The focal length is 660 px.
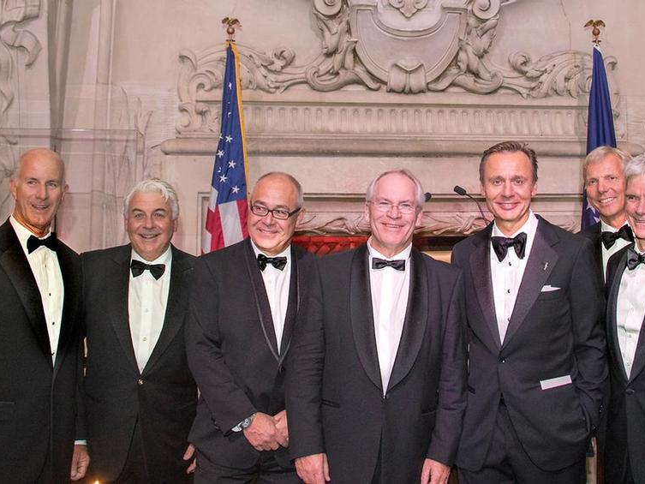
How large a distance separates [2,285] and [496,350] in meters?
1.95

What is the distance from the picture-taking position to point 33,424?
2663 millimetres

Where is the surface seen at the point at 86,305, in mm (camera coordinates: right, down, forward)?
(-1037, 279, 2928)

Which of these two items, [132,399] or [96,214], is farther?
[96,214]

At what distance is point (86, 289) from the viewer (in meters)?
2.96

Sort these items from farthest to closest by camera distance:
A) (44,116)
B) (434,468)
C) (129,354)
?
1. (44,116)
2. (129,354)
3. (434,468)

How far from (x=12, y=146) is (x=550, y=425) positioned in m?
3.98

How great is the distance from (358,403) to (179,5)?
3945mm

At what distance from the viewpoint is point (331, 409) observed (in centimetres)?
244

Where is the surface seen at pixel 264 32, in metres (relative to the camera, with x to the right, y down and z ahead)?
(-0.46, -1.67, 5.25)

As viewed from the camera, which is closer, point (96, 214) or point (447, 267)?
point (447, 267)

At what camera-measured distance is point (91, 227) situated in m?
4.87

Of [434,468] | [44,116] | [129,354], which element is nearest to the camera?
[434,468]

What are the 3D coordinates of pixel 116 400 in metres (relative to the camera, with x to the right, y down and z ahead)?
(-0.87, 0.67, 2.82)

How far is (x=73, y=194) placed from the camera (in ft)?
16.1

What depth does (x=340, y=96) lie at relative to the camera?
17.1 feet

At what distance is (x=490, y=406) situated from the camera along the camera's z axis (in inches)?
96.4

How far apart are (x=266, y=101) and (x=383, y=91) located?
0.93 m

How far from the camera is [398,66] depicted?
203 inches

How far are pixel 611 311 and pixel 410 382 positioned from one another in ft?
2.98

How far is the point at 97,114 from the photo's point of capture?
16.6ft

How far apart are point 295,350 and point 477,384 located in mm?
699

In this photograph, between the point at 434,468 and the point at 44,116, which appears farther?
the point at 44,116
